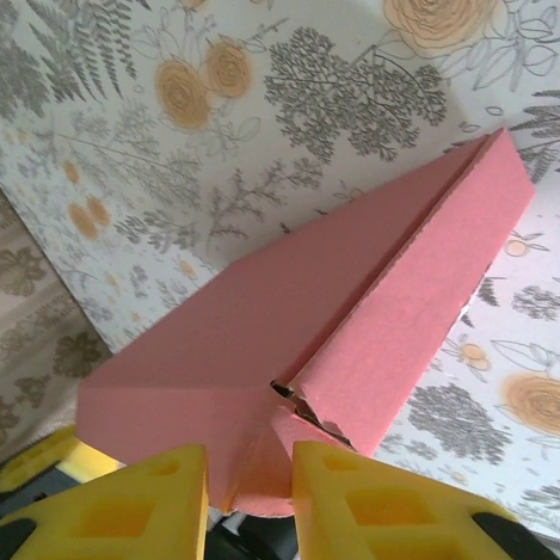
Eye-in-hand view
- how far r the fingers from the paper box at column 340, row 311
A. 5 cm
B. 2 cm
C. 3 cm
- A
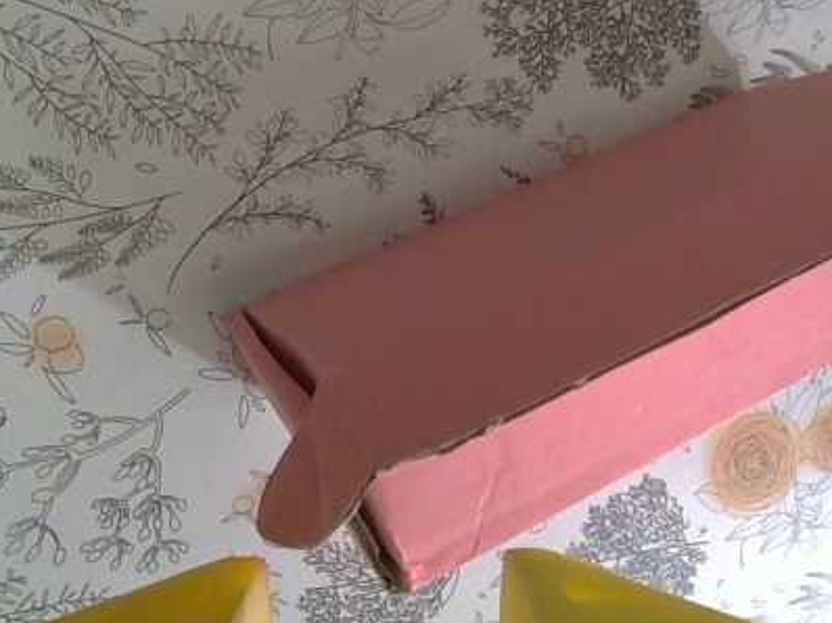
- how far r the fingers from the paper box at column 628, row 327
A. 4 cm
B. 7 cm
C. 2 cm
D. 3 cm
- B
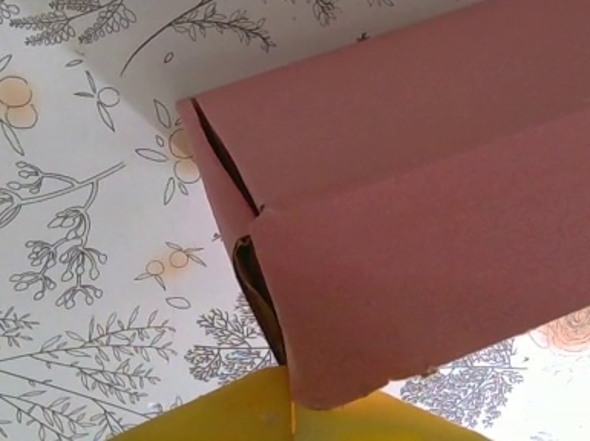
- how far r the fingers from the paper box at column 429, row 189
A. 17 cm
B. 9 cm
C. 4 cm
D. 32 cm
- C
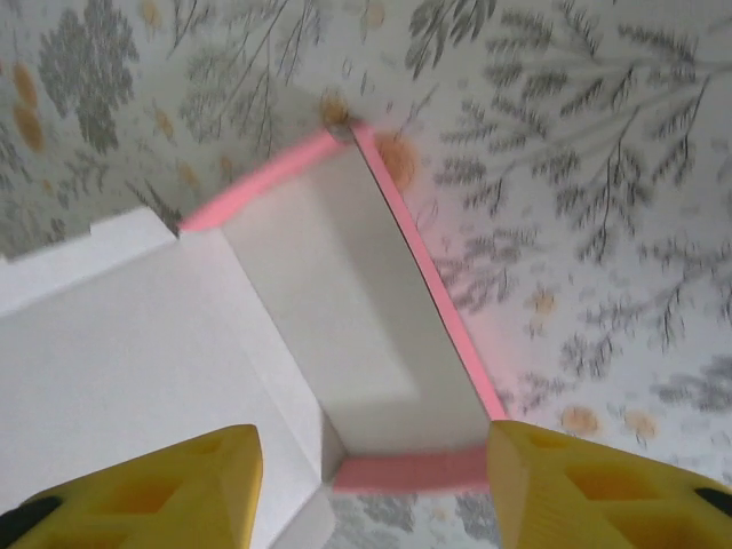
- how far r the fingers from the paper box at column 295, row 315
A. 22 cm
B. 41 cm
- A
